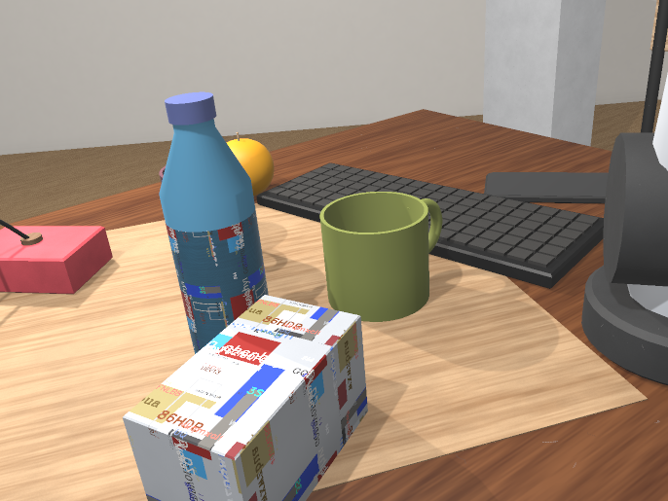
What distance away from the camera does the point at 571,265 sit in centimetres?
53.4

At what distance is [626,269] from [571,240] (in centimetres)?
16.8

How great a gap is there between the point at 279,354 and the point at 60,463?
16.3cm

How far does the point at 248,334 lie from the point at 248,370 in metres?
0.03

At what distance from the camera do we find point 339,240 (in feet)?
1.55

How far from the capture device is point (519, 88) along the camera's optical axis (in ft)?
7.54

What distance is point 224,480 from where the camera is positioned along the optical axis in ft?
0.92

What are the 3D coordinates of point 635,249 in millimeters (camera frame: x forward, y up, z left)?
(376, 1, -180)

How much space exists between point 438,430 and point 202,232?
0.19 metres

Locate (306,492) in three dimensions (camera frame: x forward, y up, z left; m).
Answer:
(0.337, -0.132, 0.015)

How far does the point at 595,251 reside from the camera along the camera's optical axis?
1.861 ft

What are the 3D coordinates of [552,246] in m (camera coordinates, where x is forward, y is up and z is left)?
(0.544, 0.003, -0.189)

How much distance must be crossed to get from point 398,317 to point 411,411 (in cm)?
10.8

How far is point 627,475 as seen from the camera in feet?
1.11

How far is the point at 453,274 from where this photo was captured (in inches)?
21.60

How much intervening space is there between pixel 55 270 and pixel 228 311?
23.4 centimetres

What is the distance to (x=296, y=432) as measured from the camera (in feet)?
1.04

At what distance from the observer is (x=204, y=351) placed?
34.5 cm
